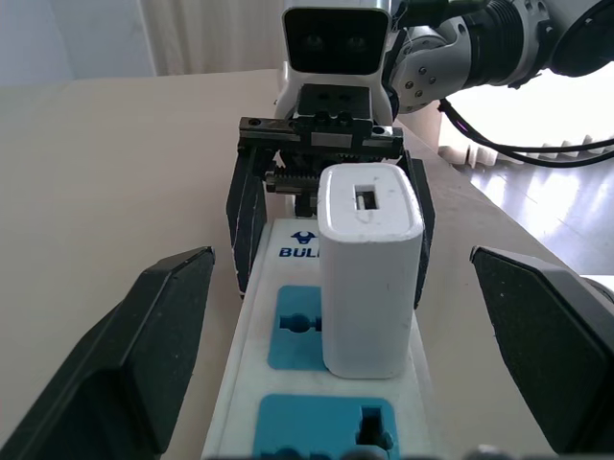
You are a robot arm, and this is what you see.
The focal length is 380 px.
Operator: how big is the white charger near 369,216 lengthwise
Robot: Roughly 58 millimeters
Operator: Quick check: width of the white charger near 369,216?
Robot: Roughly 22 millimeters
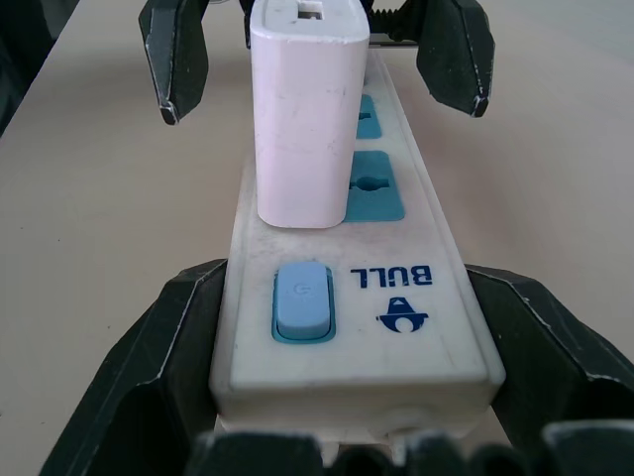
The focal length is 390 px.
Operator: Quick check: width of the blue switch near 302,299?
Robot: Roughly 12 millimeters
